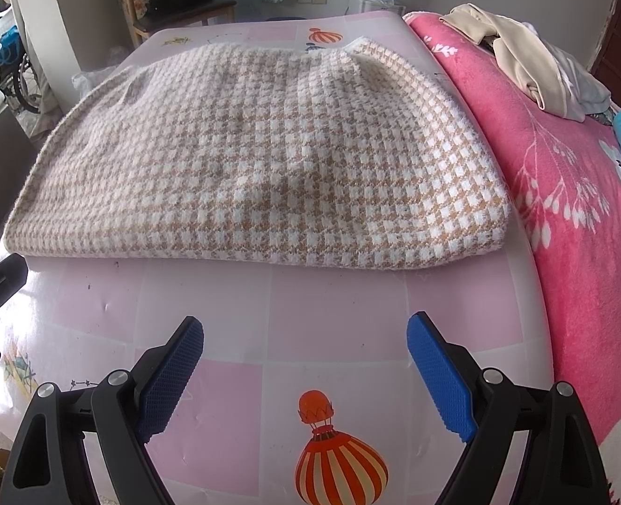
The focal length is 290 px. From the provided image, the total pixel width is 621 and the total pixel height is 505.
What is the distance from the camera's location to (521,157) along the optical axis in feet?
0.833

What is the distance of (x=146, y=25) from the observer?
2.400 ft

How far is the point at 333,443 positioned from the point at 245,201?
0.168 metres

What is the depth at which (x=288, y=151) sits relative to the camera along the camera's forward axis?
0.204 meters

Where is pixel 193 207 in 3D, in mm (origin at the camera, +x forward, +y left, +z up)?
(178, 77, 30)

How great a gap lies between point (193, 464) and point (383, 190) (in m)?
0.241

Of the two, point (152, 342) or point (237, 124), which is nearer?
point (152, 342)

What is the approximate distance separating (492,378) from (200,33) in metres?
0.686

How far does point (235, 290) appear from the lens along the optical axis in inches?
7.80

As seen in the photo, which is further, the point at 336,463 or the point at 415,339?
the point at 336,463

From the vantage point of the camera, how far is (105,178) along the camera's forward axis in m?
0.194

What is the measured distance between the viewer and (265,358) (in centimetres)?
18.0

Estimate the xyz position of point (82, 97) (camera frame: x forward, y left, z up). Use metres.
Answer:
(0.961, 1.166, 0.784)

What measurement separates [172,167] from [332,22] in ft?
1.695

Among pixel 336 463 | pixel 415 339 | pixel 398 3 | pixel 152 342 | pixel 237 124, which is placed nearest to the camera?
pixel 415 339

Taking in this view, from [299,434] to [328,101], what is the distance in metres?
0.250

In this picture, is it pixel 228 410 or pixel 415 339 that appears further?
pixel 228 410

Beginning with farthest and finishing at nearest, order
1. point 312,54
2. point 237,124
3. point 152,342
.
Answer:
point 312,54, point 237,124, point 152,342

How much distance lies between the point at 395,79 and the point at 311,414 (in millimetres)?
332

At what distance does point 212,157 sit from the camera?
195 millimetres

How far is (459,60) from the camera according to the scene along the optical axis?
0.348 meters

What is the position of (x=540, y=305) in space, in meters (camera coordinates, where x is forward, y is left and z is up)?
(0.186, -0.197, -0.047)

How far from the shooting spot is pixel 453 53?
36.2 centimetres
